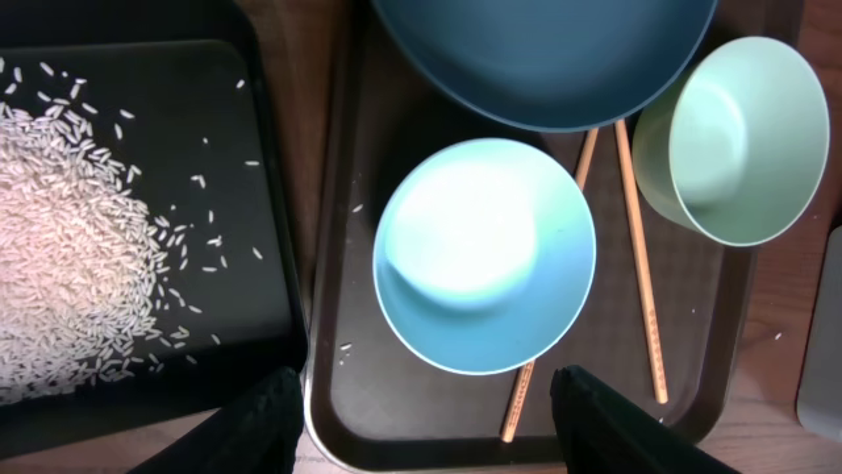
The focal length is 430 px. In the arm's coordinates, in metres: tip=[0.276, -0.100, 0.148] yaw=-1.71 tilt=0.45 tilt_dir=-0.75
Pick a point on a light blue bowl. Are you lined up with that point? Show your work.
Light blue bowl: pixel (478, 329)
Going straight down, the gripper lands at: (350, 271)
Error right in the picture: about 0.072 m
Error up in the picture: about -0.034 m
Picture right, in the arm's axes = (cos(yaw), sin(yaw)) = (cos(-1.71), sin(-1.71)) = (-0.139, -0.990)
Picture up, in the arm's axes = (-sin(yaw), cos(yaw)) = (0.990, -0.139)
Move = error right * picture right + error up * picture up = 0.072 * (-0.139, -0.990) + (-0.034) * (0.990, -0.139) = (-0.044, -0.067) m
Goal = tip + move = (0.276, -0.100) + (-0.044, -0.067) = (0.232, -0.167) m
Distance to move = sqrt((-0.044)^2 + (-0.067)^2) = 0.080 m
Lined up (within 0.02 m)? 0.080 >= 0.02, so no
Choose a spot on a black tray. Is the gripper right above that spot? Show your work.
Black tray: pixel (162, 54)
Going straight down, the gripper lands at: (350, 271)
Error right in the picture: about -0.091 m
Error up in the picture: about 0.111 m
Picture right, in the arm's axes = (cos(yaw), sin(yaw)) = (cos(-1.71), sin(-1.71)) = (-0.139, -0.990)
Picture up, in the arm's axes = (-sin(yaw), cos(yaw)) = (0.990, -0.139)
Move = error right * picture right + error up * picture up = -0.091 * (-0.139, -0.990) + 0.111 * (0.990, -0.139) = (0.123, 0.075) m
Goal = tip + move = (0.276, -0.100) + (0.123, 0.075) = (0.399, -0.025) m
Distance to move = sqrt(0.123^2 + 0.075^2) = 0.144 m
Lined up (within 0.02 m)? 0.144 >= 0.02, so no
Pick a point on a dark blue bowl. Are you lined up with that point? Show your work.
Dark blue bowl: pixel (554, 65)
Going straight down, the gripper lands at: (350, 271)
Error right in the picture: about 0.120 m
Error up in the picture: about 0.122 m
Picture right, in the arm's axes = (cos(yaw), sin(yaw)) = (cos(-1.71), sin(-1.71)) = (-0.139, -0.990)
Picture up, in the arm's axes = (-sin(yaw), cos(yaw)) = (0.990, -0.139)
Move = error right * picture right + error up * picture up = 0.120 * (-0.139, -0.990) + 0.122 * (0.990, -0.139) = (0.104, -0.136) m
Goal = tip + move = (0.276, -0.100) + (0.104, -0.136) = (0.380, -0.236) m
Distance to move = sqrt(0.104^2 + (-0.136)^2) = 0.171 m
Lined up (within 0.02 m)? 0.171 >= 0.02, so no
